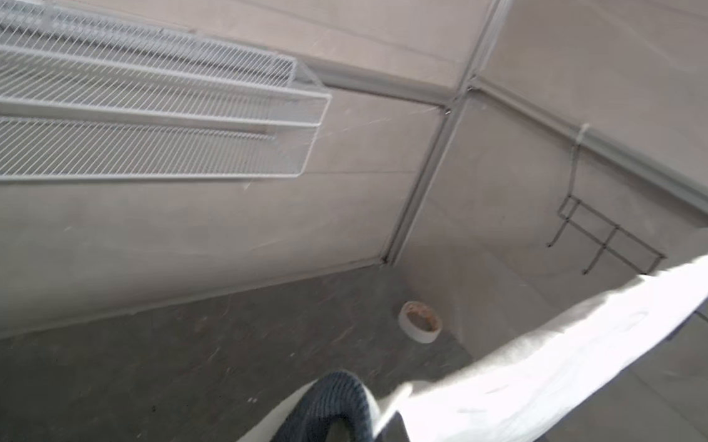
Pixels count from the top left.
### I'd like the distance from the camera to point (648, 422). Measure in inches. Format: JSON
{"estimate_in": 26.8}

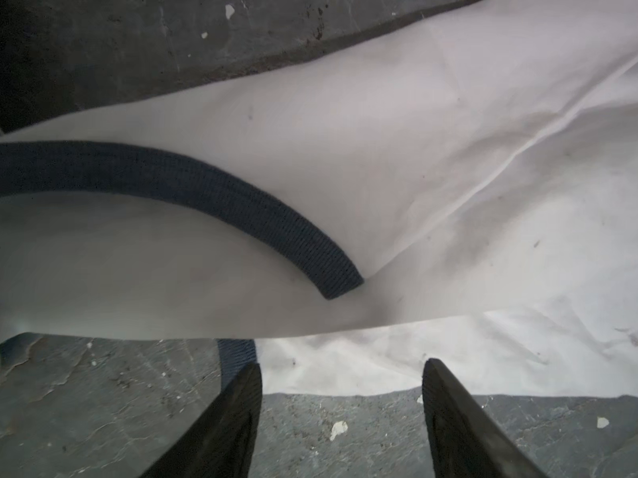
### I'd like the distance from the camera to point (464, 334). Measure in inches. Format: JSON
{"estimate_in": 5.5}

